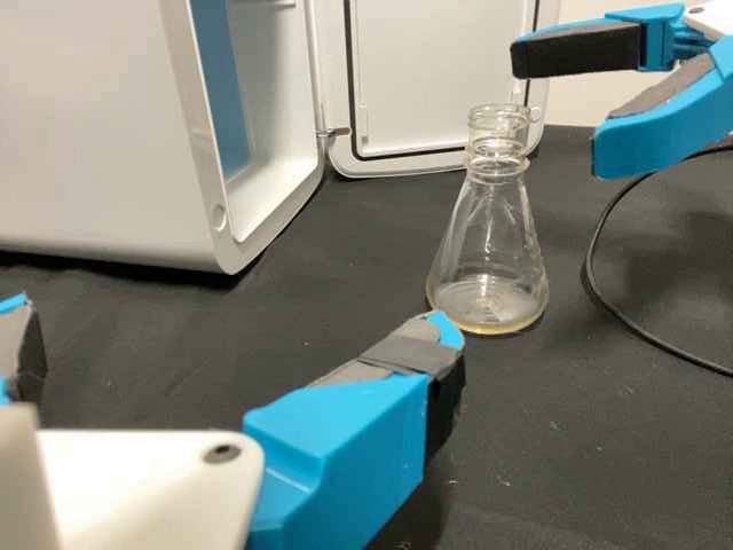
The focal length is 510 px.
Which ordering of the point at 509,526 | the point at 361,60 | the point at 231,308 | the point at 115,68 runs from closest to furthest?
the point at 509,526
the point at 115,68
the point at 231,308
the point at 361,60

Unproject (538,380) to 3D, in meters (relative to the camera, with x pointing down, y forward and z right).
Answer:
(0.059, 0.291, 0.099)

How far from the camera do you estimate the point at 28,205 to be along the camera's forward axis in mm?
387

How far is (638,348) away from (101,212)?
0.371 meters

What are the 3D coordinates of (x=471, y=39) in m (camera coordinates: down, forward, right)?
(-0.257, 0.560, 0.116)

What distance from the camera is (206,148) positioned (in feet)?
1.121

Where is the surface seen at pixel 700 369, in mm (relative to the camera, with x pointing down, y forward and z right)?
(52, 293, 190)

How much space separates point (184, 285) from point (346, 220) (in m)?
0.171

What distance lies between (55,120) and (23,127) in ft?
0.092

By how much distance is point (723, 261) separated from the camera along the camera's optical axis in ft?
1.295

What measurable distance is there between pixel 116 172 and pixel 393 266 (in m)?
0.212

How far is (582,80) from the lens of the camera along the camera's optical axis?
0.697m

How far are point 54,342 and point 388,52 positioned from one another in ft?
1.371

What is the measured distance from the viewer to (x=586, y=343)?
1.046 feet

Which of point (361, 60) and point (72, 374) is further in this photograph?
point (361, 60)

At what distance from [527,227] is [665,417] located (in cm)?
12.7

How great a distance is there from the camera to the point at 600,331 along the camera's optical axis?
1.073ft

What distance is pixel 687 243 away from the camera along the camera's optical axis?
1.388 feet

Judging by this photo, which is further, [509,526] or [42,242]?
[42,242]

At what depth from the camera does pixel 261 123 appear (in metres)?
0.570

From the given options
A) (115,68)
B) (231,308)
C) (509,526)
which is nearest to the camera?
(509,526)

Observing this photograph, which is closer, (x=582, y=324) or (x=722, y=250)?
(x=582, y=324)

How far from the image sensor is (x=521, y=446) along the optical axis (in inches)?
9.92
